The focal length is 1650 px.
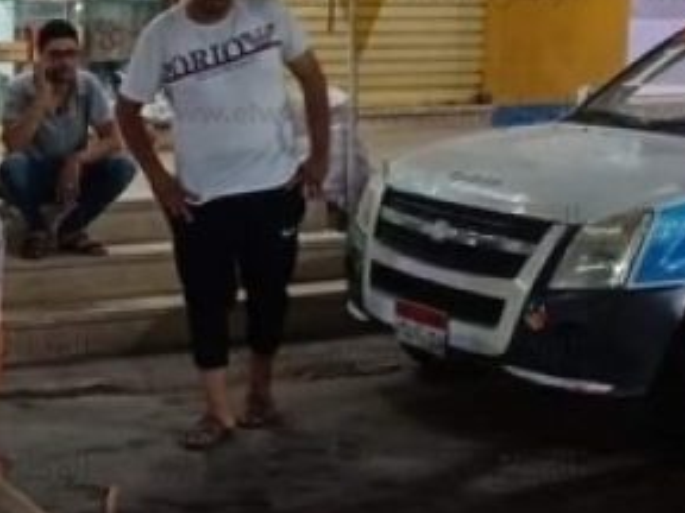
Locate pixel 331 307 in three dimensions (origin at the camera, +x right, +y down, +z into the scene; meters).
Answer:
(-0.06, 0.27, 8.78)

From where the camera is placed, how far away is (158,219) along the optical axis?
8881 millimetres

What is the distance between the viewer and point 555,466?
672 centimetres

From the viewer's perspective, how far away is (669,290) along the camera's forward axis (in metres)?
6.31

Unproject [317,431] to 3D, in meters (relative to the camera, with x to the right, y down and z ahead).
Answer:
(-0.11, 0.74, 6.98)

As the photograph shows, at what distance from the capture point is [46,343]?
781 cm

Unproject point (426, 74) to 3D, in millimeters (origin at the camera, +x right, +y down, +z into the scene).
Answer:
(657, -1442, 13311)

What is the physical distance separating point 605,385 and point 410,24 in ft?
23.6

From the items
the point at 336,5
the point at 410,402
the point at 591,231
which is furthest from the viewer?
the point at 336,5

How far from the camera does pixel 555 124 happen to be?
25.2 feet

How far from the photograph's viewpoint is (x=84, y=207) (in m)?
8.20

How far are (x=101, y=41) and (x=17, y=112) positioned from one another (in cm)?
388

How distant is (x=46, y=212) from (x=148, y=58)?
1940mm

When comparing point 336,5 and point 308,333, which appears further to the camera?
point 336,5

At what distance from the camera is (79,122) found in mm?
8022

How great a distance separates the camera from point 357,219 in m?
7.25

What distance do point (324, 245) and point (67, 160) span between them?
1.76 m

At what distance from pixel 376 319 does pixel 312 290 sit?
1.75 m

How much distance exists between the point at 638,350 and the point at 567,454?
768mm

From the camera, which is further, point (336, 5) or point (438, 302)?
point (336, 5)

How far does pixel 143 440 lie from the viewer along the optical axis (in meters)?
6.69

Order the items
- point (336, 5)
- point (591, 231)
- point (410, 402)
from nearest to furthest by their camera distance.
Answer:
point (591, 231) → point (410, 402) → point (336, 5)
